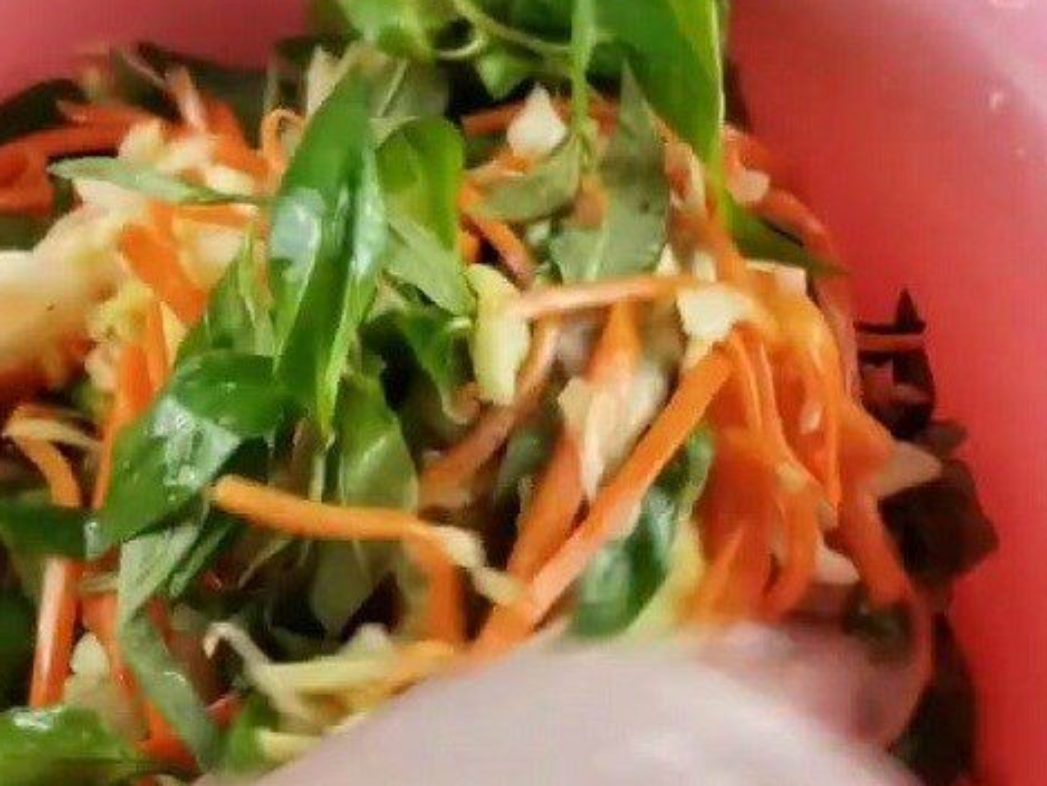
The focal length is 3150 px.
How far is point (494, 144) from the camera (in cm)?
52.3
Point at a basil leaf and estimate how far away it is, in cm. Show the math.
Position in the image: (324, 248)
Opposite edges: (315, 423), (347, 79)
Apparent size = sqrt((347 - 315)**2 + (423 - 79)**2) = 345 px
Real size ~ 5.1 cm
Distance from the camera = focal length * real size / apparent size = 3150 * 5.1 / 345 = 46.6 cm
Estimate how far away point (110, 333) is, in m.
0.500
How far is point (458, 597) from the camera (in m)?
0.472
